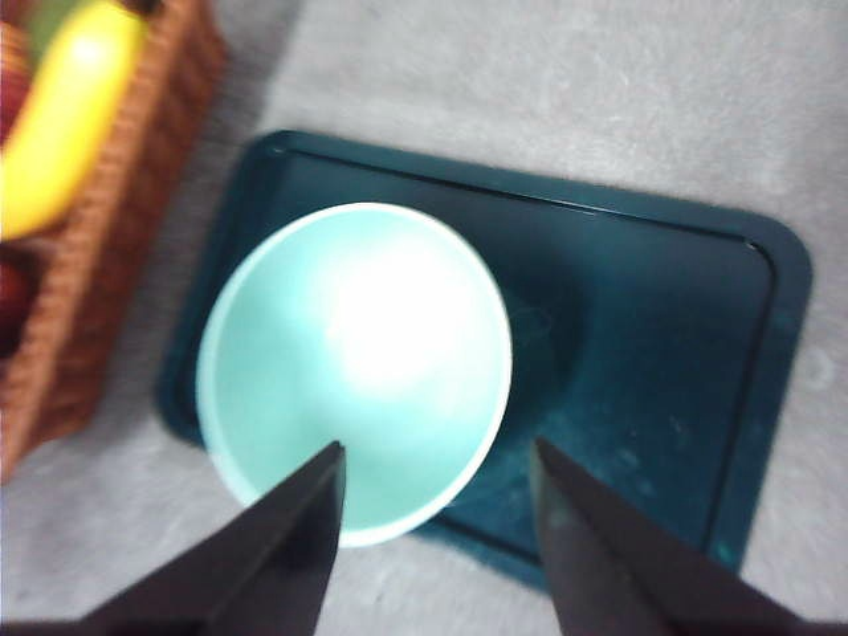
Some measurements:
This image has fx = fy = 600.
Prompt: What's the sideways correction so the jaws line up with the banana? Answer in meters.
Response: 0.171 to the left

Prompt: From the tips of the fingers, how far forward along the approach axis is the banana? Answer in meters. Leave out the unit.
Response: 0.190

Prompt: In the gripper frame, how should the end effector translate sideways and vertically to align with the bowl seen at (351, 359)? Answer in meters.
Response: 0.038 to the left; 0.044 down

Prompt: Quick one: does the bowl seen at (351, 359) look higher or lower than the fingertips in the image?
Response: higher

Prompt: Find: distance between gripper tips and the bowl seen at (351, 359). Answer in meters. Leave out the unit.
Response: 0.152

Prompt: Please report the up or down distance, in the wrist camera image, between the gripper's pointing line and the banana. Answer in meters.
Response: 0.062 up

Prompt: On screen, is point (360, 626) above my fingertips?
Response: no

